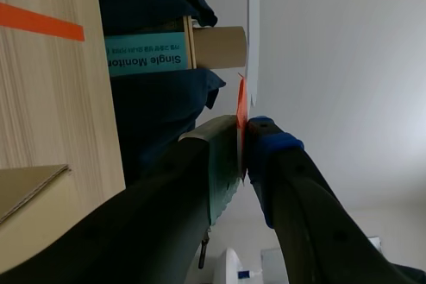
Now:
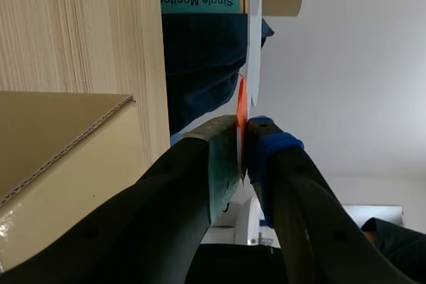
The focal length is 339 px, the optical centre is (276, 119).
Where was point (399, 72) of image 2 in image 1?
[355, 106]
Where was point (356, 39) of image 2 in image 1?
[309, 79]
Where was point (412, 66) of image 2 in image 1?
[365, 99]
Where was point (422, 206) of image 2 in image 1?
[399, 233]
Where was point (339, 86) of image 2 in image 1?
[300, 125]
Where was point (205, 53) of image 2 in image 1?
[158, 109]
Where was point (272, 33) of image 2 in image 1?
[223, 84]
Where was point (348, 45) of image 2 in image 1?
[303, 85]
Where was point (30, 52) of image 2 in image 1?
out of view
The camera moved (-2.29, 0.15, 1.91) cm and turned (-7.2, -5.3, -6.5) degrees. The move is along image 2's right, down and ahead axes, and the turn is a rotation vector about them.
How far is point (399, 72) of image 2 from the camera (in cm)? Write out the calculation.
In image 1: (355, 106)
Lens distortion: small
Without the rotation = (355, 106) rotated by (7.2, 5.3, 6.5) degrees = (393, 73)
Shift in x = 393 - 399 = -6 px, too small to triangulate
Estimated depth ~ 141.2 cm
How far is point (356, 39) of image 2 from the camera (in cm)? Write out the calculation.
In image 1: (309, 79)
Lens distortion: small
Without the rotation = (309, 79) rotated by (7.2, 5.3, 6.5) degrees = (349, 40)
Shift in x = 349 - 356 = -7 px, too small to triangulate
Estimated depth ~ 126.1 cm
